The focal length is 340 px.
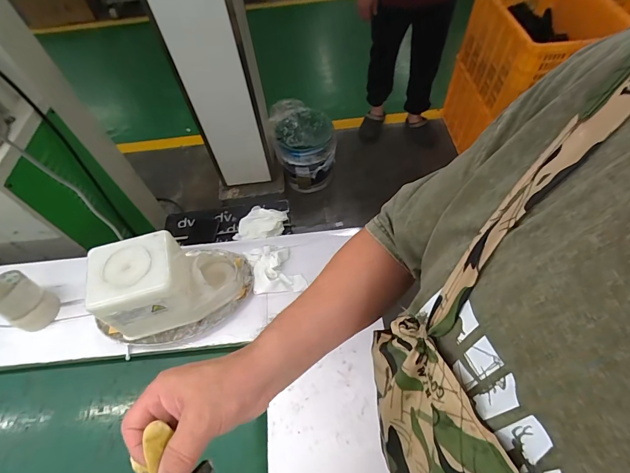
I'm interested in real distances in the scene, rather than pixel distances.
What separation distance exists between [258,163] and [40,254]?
3.063 feet

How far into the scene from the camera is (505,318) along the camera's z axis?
0.21 m

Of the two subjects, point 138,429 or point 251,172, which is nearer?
point 138,429

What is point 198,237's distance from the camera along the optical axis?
980 mm

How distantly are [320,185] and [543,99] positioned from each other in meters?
1.51

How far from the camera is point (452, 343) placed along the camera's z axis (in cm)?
25.9

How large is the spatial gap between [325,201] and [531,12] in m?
1.27

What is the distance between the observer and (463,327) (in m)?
0.24

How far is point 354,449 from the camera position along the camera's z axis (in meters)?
0.59

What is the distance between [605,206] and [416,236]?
7.35 inches

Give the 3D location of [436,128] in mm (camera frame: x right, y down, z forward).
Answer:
(713, -631, 1997)

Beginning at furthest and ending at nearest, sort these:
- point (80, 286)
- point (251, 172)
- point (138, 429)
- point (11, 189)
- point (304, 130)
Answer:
point (251, 172) > point (304, 130) > point (11, 189) > point (80, 286) > point (138, 429)

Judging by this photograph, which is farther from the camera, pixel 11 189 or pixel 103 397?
pixel 11 189

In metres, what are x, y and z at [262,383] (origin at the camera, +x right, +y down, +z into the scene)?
(-0.045, 0.127, 0.294)

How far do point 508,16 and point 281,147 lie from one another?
1.06 meters

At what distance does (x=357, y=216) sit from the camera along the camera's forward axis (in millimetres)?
1774

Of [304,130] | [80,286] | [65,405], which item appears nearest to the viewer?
[65,405]

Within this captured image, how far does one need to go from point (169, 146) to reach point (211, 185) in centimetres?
43.0

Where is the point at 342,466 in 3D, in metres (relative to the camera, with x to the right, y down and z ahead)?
(0.047, 0.389, 0.577)

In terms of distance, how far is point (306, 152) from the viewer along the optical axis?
1.54 metres

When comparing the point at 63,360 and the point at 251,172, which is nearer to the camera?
the point at 63,360

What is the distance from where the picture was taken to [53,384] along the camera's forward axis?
0.73m

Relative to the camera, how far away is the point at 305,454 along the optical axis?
1.921 ft
